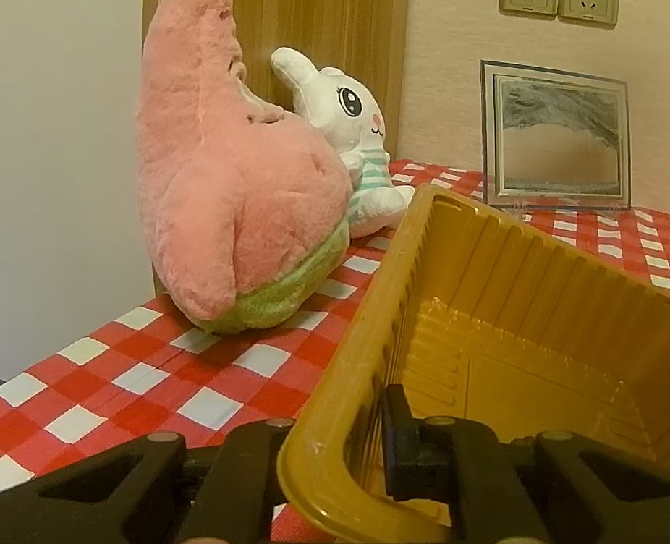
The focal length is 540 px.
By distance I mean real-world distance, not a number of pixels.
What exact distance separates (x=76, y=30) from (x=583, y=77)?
1.862 feet

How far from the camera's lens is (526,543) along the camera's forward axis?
60 millimetres

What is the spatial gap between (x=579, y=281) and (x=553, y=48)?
49.4cm

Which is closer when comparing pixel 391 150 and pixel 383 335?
pixel 383 335

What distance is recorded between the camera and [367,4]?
2.002 ft

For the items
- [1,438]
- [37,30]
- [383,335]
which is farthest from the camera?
[37,30]

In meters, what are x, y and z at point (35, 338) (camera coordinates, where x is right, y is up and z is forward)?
(-0.364, -0.081, 0.579)

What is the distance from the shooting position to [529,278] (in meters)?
0.315

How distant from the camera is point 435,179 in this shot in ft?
2.320

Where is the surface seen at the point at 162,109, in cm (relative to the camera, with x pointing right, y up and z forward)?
(-10.7, 9.9, 30.9)

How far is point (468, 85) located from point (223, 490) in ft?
2.481

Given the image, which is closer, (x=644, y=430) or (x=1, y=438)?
(x=1, y=438)

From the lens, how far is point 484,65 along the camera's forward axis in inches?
22.54

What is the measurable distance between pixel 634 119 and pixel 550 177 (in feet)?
0.603

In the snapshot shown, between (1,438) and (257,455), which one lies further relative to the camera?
(1,438)

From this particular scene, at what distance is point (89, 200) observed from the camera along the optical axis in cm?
43.3

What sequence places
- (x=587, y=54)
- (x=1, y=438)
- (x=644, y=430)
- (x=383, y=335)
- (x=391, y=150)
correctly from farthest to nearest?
(x=391, y=150) > (x=587, y=54) > (x=644, y=430) > (x=1, y=438) > (x=383, y=335)

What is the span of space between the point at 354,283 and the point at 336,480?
331 millimetres

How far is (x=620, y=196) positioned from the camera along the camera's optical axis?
0.620 m

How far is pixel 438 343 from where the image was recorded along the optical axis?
0.284 m

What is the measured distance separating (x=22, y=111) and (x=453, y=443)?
518 mm

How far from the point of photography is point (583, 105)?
0.594m

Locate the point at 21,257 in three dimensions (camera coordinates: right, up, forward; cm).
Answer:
(-35.1, 1.5, 53.1)
